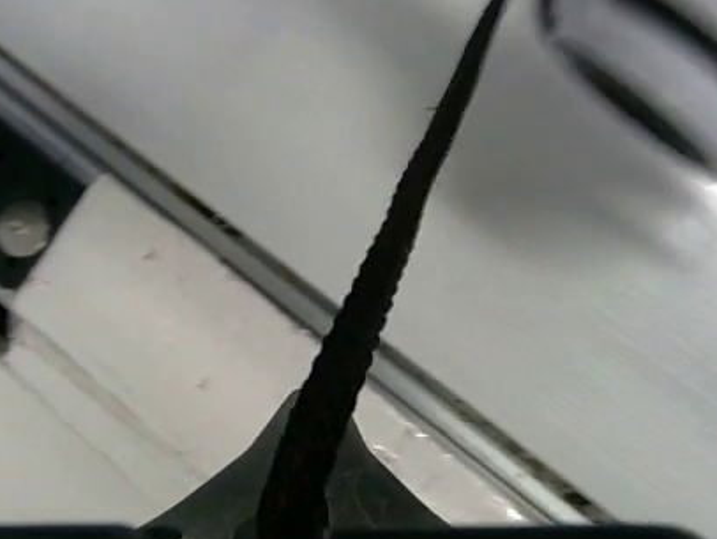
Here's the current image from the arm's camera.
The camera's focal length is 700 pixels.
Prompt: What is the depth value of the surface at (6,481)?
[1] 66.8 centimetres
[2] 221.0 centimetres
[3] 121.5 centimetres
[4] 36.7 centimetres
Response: 4

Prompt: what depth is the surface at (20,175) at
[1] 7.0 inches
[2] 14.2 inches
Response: 2

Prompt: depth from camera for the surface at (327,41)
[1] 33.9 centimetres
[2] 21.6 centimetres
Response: 1

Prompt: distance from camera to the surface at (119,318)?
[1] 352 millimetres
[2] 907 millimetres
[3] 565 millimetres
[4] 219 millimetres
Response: 1

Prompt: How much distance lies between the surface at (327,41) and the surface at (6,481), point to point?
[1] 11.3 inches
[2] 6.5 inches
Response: 1

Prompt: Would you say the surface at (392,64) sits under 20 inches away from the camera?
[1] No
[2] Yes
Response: 2

